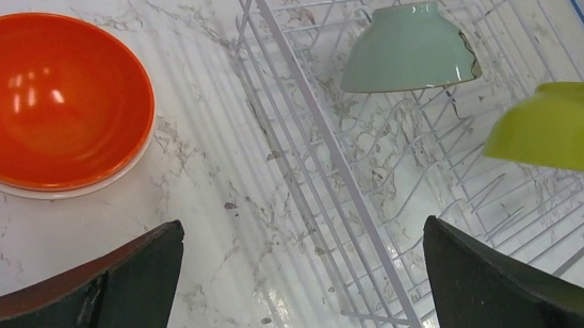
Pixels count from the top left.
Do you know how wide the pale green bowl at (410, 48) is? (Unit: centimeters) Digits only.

9.1

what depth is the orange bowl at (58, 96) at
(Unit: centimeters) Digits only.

26.9

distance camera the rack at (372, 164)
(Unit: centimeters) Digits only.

41.3

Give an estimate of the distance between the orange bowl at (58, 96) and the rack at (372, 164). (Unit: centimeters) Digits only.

27.1

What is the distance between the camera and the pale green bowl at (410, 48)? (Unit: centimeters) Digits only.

32.1

